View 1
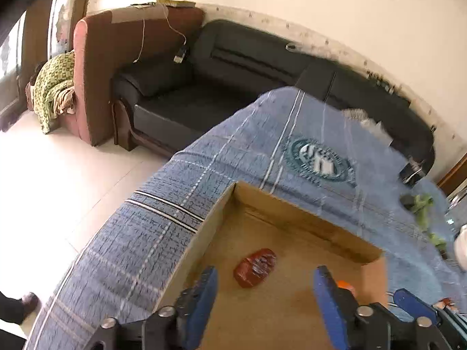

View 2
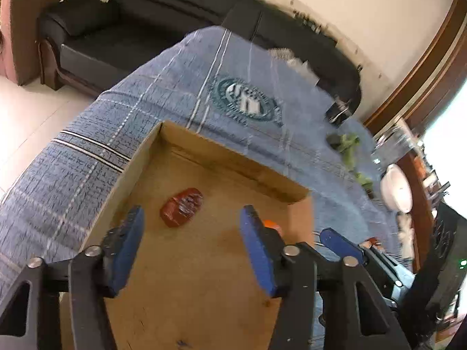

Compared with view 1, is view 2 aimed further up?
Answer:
No.
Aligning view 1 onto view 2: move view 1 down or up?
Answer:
Up.
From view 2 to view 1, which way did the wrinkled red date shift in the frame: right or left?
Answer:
Right.
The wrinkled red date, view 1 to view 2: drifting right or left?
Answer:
Left.
